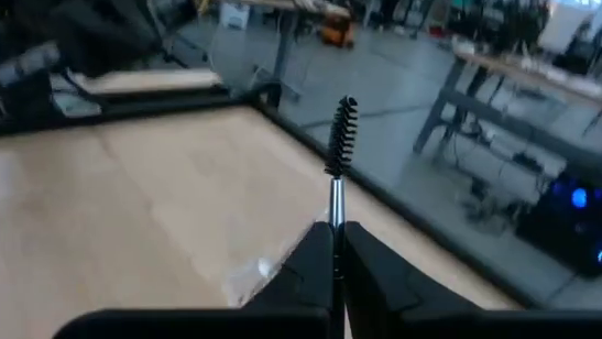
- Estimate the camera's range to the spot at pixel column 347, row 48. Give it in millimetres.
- The spot at pixel column 347, row 48 sits about 5020 millimetres away.
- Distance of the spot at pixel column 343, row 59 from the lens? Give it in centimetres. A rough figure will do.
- 455 centimetres.
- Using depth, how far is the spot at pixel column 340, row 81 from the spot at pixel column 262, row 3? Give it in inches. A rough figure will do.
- 61 inches or so.
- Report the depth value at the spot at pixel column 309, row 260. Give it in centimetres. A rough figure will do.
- Looks like 8 centimetres.
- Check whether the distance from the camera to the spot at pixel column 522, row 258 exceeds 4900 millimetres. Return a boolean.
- False
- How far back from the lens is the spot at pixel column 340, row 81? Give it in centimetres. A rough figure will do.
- Around 377 centimetres.
